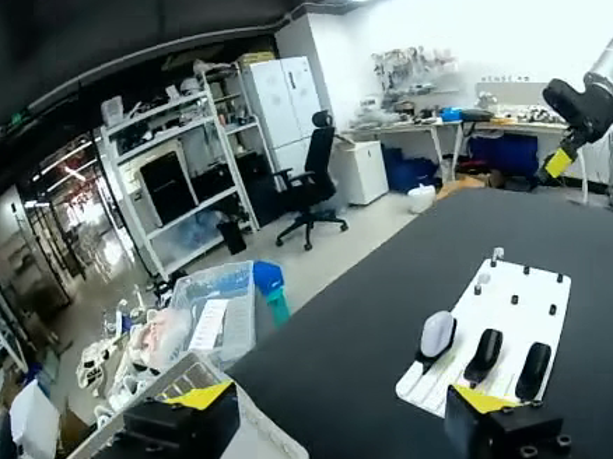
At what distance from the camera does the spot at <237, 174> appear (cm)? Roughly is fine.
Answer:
316
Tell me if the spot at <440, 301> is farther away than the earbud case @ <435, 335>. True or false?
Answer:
True
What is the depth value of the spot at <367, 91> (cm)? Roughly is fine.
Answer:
369
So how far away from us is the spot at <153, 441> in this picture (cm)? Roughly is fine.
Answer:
6
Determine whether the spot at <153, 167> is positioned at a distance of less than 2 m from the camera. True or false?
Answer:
False
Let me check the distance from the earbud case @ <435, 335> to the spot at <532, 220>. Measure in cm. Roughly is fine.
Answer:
46
